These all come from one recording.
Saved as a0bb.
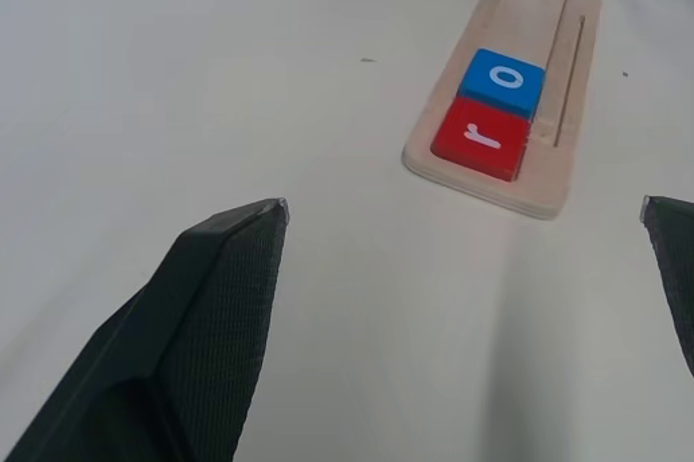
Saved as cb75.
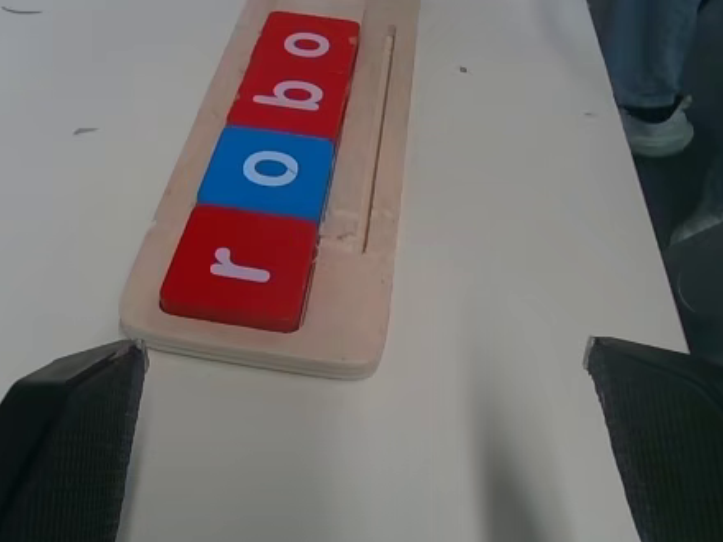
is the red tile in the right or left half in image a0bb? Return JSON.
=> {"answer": "right"}
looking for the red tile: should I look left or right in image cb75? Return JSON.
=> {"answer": "left"}
